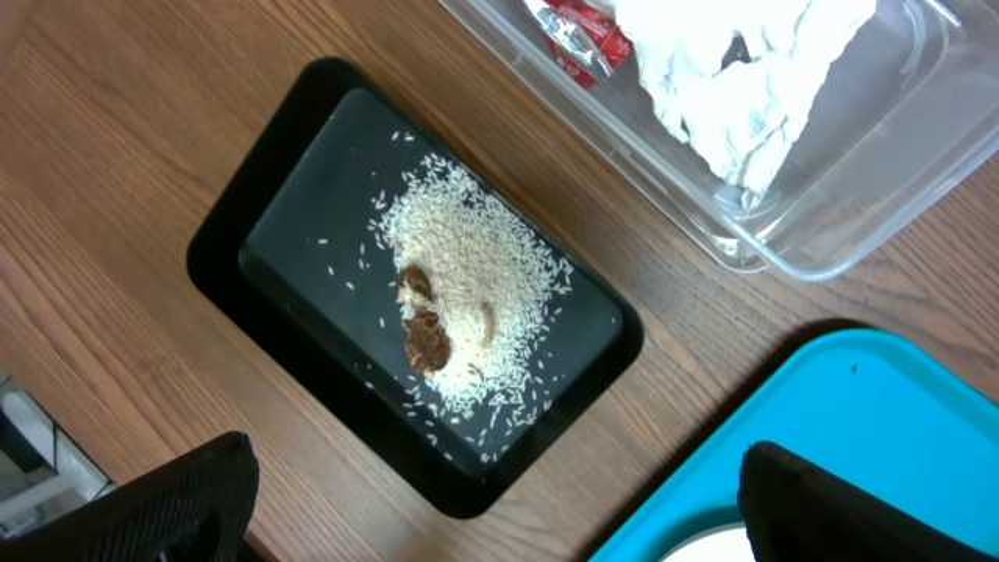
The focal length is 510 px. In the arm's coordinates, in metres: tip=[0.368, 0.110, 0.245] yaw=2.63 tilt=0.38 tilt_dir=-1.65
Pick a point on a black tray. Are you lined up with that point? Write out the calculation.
Black tray: pixel (331, 155)
Where the gripper would land: (560, 292)
Gap right in the picture ≈ -0.162 m
Gap up in the picture ≈ 0.092 m
Picture right, in the arm's axes = (cos(yaw), sin(yaw)) = (cos(2.63), sin(2.63)) = (-0.872, 0.490)
Picture up, in the arm's axes = (-sin(yaw), cos(yaw)) = (-0.490, -0.872)
Move = gap right × picture right + gap up × picture up = -0.162 × (-0.872, 0.490) + 0.092 × (-0.490, -0.872) = (0.096, -0.160) m
New position = tip + move = (0.368, 0.110) + (0.096, -0.160) = (0.464, -0.050) m
Length of the move = √(0.096² + (-0.160)²) = 0.187 m
Lined up (within 0.02 m)? 0.187 ≥ 0.02, so no
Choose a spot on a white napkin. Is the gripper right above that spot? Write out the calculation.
White napkin: pixel (740, 106)
Where the gripper would land: (560, 292)
Gap right in the picture ≈ 0.099 m
Gap up in the picture ≈ 0.110 m
Picture right, in the arm's axes = (cos(yaw), sin(yaw)) = (cos(2.63), sin(2.63)) = (-0.872, 0.490)
Picture up, in the arm's axes = (-sin(yaw), cos(yaw)) = (-0.490, -0.872)
Move = gap right × picture right + gap up × picture up = 0.099 × (-0.872, 0.490) + 0.110 × (-0.490, -0.872) = (-0.140, -0.047) m
New position = tip + move = (0.368, 0.110) + (-0.140, -0.047) = (0.228, 0.063) m
Length of the move = √((-0.140)² + (-0.047)²) = 0.148 m
Lined up (within 0.02 m)? 0.148 ≥ 0.02, so no
